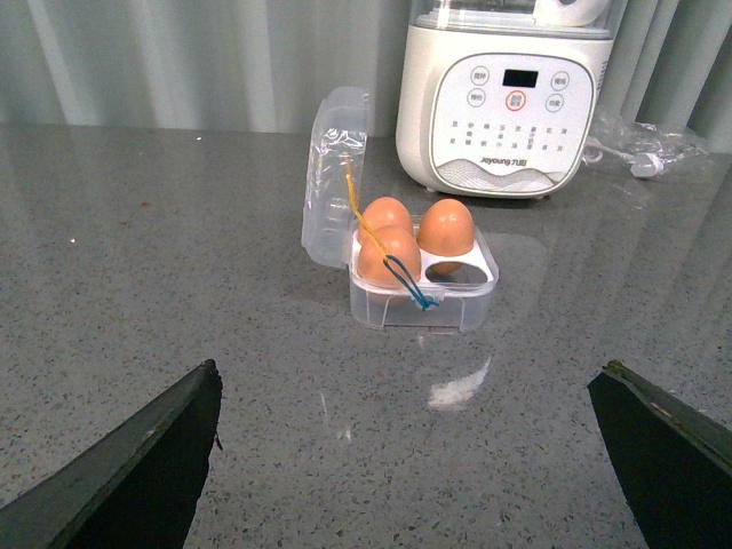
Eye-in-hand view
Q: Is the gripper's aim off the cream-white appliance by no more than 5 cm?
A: No
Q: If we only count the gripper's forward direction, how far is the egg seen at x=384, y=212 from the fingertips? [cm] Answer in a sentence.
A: That'd be 22.9 cm.
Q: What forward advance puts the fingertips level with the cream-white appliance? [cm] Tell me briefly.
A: Around 37.6 cm to go.
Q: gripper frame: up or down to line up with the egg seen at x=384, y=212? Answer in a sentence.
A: Go down.
